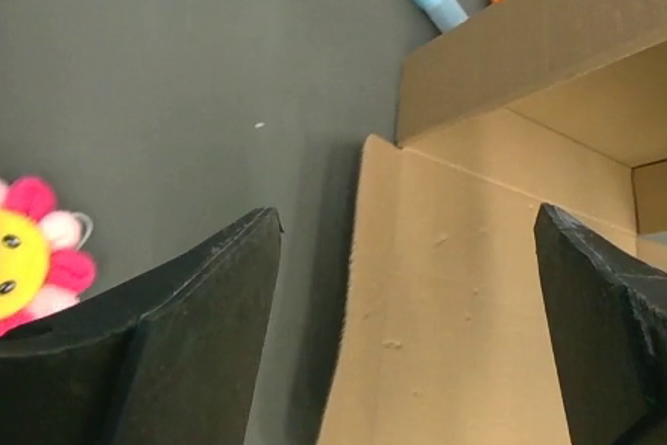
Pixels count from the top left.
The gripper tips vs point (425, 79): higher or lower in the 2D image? Lower.
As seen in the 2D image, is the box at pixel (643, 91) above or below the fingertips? Above.
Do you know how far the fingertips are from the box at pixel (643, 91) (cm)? About 27.9 centimeters.
